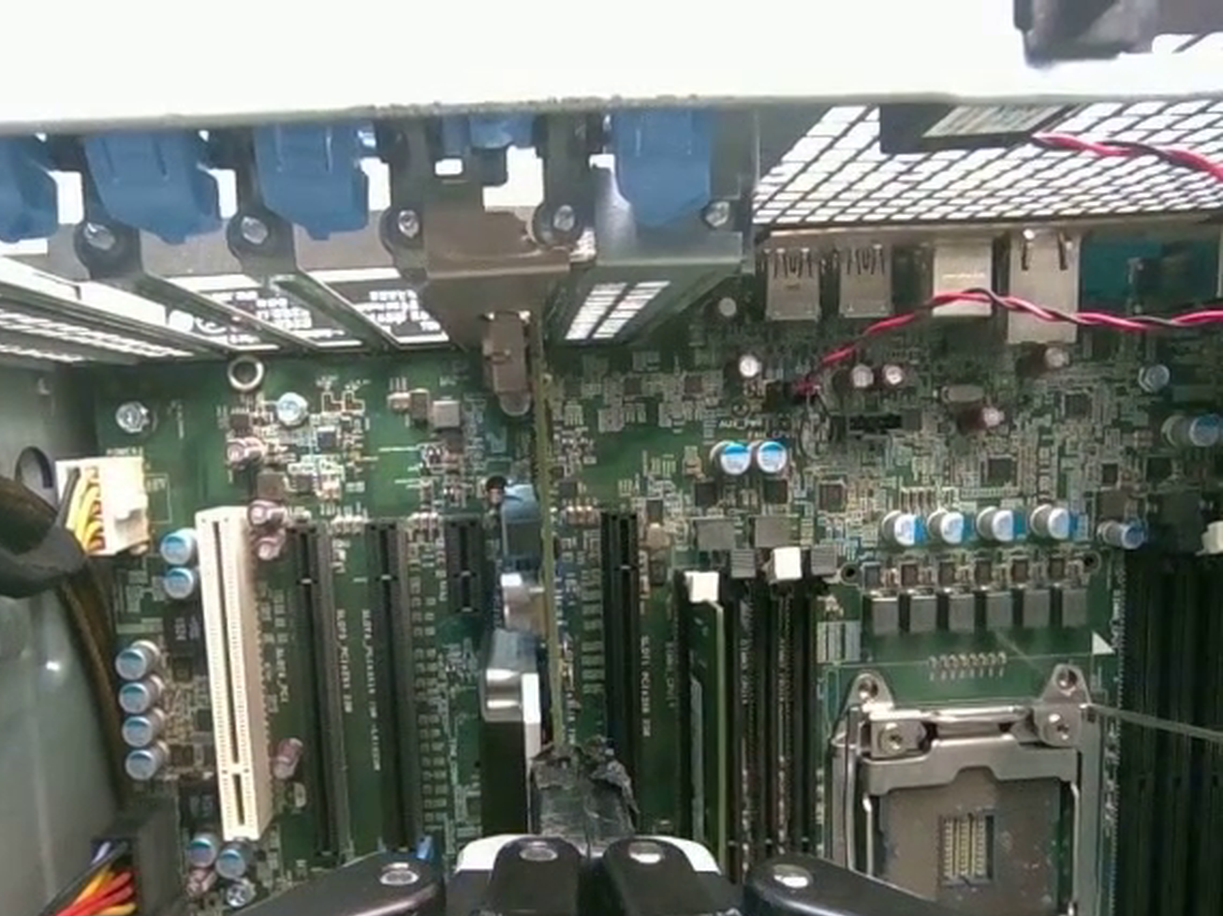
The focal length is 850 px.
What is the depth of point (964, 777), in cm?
23.2
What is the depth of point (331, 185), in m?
0.10
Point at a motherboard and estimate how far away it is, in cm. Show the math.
Pixel: (805, 599)
Endpoints: (117, 571), (1122, 616)
Span in the image = √((1122 − 117)² + (616 − 571)²) = 1006 px
Real span ≈ 27.4 cm
Distance = focal length × real span / span in the image = 850 × 27.4 / 1006 = 23.2 cm
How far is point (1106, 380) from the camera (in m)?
0.22
